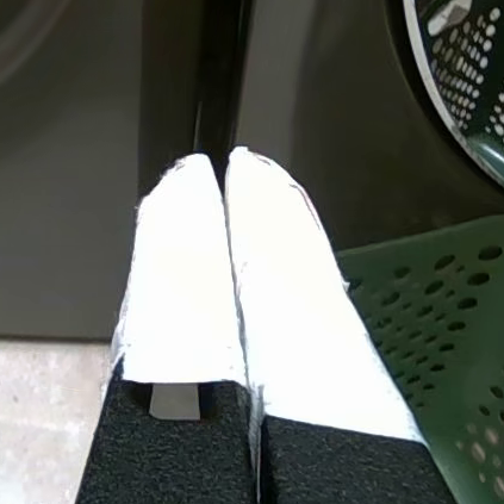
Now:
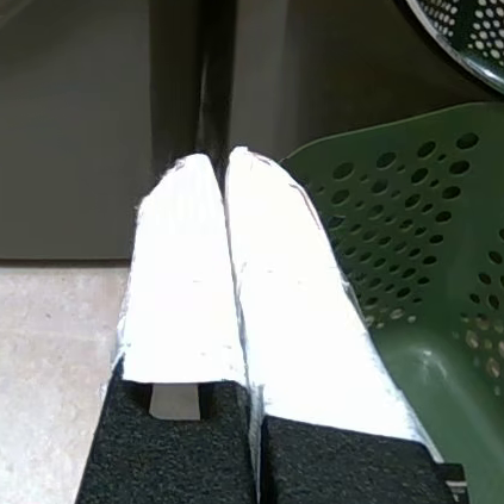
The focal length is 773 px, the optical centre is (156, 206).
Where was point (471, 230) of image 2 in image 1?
[485, 342]
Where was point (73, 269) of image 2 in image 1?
[45, 346]
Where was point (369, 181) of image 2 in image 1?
[379, 295]
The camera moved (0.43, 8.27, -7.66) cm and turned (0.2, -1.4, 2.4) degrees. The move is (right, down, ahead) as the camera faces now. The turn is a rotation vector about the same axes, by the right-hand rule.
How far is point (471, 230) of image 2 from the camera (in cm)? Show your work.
Match in image 1: (485, 342)
Lens distortion: small
With the camera's turn undone = (485, 342) rotated by (-0.2, 1.4, -2.4) degrees = (513, 332)
Disparity in y = 332 - 230 = 102 px
Pixels from centre = 332 - 206 = 126 px
Depth = (focal length * move down - pixels from centre * move ahead) / disparity = (773 * 8.27 - 126 * (-7.66)) / 102 = (6392.71 - (-965.16)) / 102 = 7357.87 / 102 = 72.1 cm
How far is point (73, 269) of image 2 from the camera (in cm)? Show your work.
Match in image 1: (45, 346)
Lens distortion: small
With the camera's turn undone = (45, 346) rotated by (-0.2, 1.4, -2.4) degrees = (70, 352)
Disparity in y = 352 - 269 = 83 px
Pixels from centre = 352 - 206 = 146 px
Depth = (focal length * move down - pixels from centre * move ahead) / disparity = (773 * 8.27 - 146 * (-7.66)) / 83 = (6392.71 - (-1118.36)) / 83 = 7511.07 / 83 = 90.5 cm
